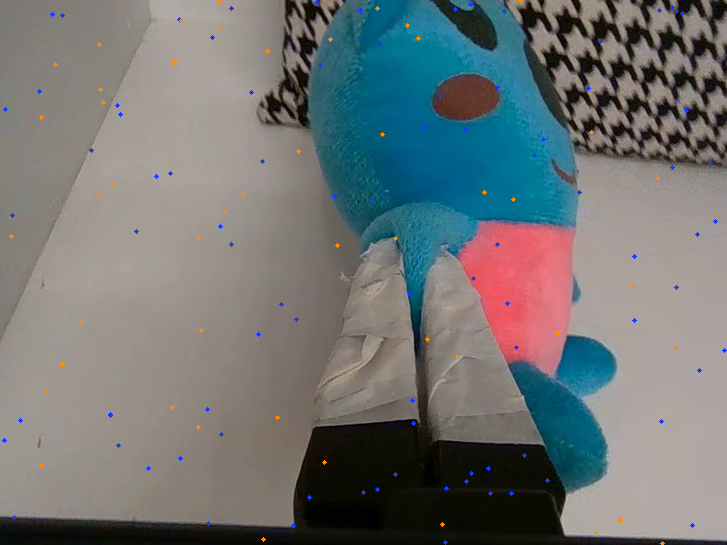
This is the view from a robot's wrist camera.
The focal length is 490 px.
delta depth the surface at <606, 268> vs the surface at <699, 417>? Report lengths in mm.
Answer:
About 74mm
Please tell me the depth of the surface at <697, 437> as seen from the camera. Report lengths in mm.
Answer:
About 228mm
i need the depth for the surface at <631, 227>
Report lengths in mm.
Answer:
About 345mm
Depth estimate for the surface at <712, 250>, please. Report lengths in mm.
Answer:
About 338mm
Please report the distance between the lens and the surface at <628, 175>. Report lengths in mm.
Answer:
About 393mm
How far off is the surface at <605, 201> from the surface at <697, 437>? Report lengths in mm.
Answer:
About 190mm
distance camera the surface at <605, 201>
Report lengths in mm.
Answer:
About 364mm
